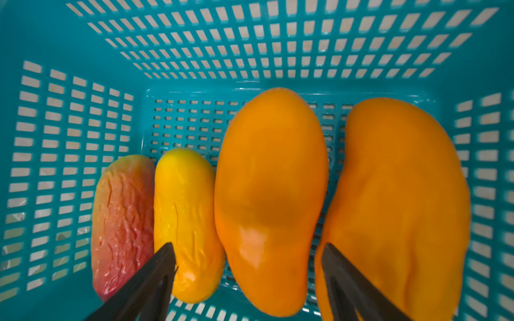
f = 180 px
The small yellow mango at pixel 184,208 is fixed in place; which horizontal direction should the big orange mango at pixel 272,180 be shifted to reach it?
Left
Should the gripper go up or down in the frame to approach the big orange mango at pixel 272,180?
Up
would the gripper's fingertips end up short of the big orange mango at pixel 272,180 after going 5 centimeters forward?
No
